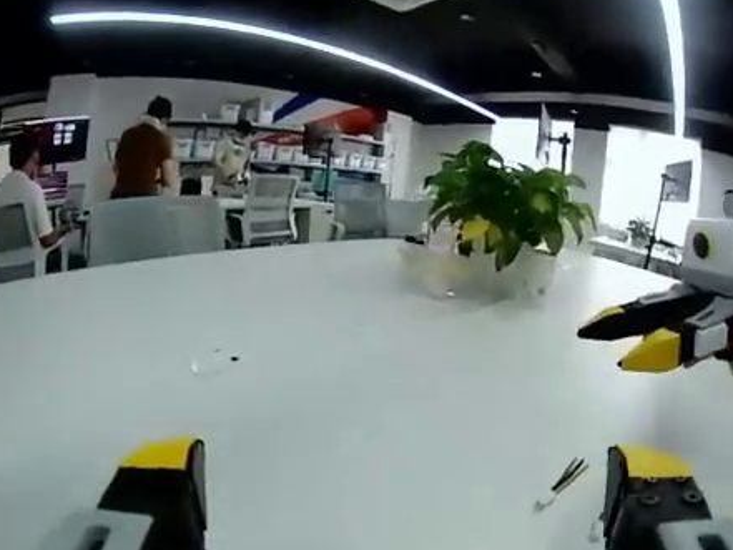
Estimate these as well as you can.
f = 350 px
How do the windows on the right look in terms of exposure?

Very bright and overexposed.

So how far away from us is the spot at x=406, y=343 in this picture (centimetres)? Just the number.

47.7

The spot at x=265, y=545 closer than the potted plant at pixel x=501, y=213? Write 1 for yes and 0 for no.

1

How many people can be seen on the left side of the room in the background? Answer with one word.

Three

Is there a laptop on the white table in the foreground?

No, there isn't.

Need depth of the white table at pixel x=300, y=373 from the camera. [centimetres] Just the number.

38.1

